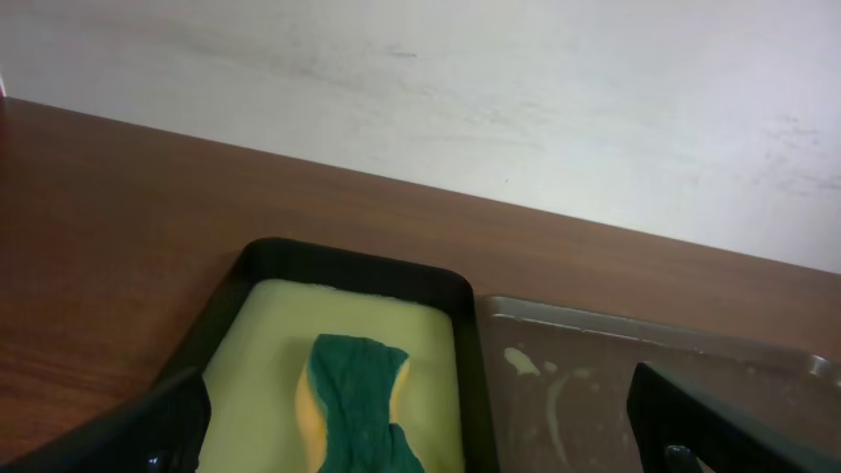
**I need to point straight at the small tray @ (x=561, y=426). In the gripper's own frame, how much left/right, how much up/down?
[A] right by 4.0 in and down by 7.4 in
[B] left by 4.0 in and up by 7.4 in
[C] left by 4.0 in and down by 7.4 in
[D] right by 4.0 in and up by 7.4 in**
[A]

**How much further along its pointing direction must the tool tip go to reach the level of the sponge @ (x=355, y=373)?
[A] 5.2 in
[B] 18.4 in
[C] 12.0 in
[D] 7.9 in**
[A]

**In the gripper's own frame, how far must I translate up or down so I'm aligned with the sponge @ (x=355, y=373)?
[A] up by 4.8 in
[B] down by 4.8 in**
[B]

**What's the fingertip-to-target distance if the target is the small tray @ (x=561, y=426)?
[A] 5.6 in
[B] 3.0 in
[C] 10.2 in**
[C]

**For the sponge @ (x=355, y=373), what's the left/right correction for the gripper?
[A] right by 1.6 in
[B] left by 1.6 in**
[B]

